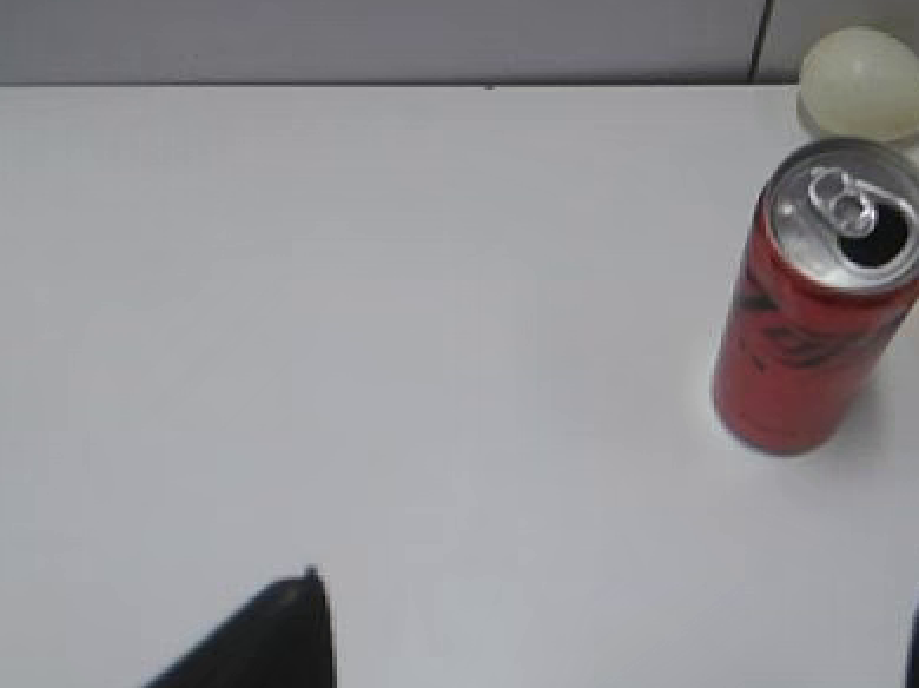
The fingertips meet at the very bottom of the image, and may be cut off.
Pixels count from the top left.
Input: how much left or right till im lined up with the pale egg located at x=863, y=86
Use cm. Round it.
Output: That's 11 centimeters to the right.
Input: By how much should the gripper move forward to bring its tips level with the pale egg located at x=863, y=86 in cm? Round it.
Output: That'd be 40 centimeters.
